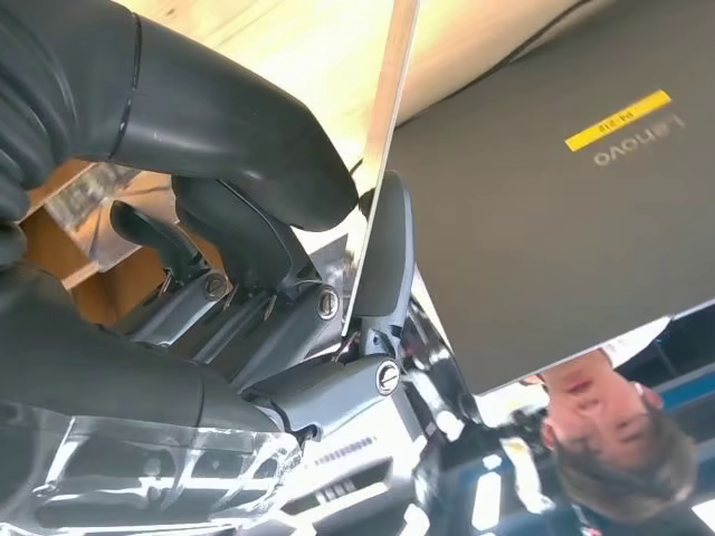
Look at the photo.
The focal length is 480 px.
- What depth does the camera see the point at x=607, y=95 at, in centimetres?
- about 34.8 cm
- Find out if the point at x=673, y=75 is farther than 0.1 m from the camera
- yes
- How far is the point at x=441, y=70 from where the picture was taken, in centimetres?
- about 39.8 cm
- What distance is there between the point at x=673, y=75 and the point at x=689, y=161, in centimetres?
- about 7.0 cm
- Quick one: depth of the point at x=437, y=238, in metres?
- about 0.374 m
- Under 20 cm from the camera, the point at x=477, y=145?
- no
